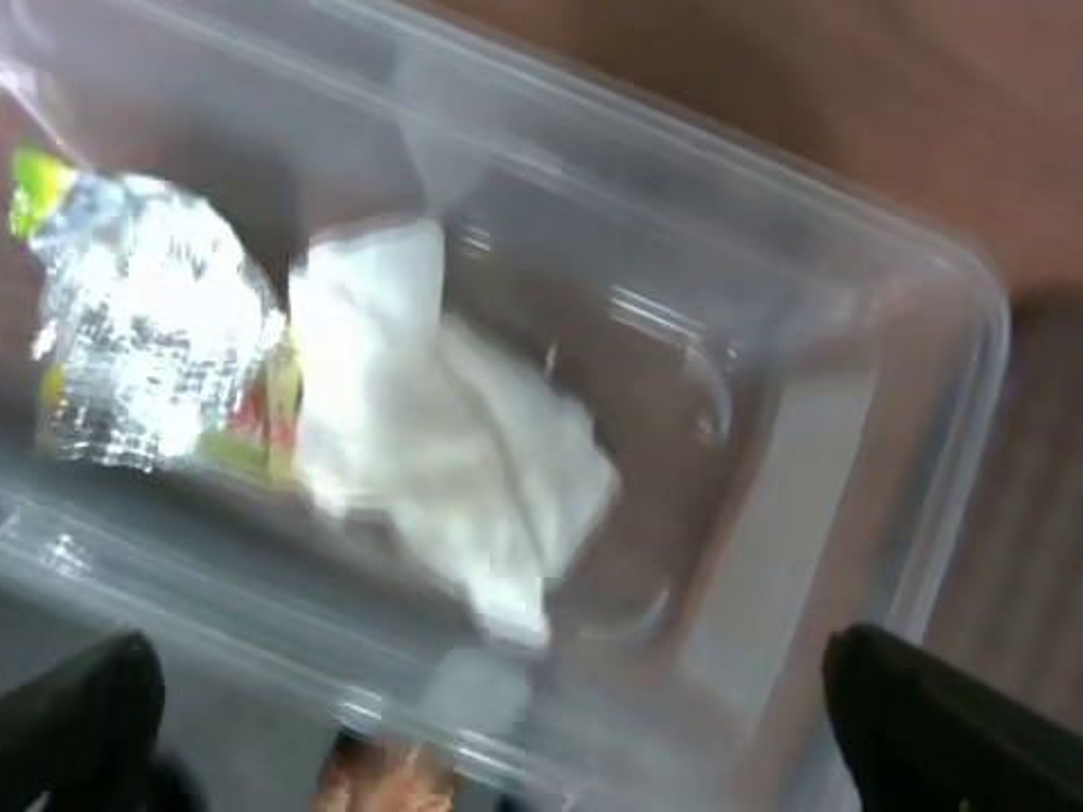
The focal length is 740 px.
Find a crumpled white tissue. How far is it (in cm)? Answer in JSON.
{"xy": [443, 429], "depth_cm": 21.5}
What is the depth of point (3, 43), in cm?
23.9
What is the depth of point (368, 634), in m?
0.231
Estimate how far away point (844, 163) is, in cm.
25.7
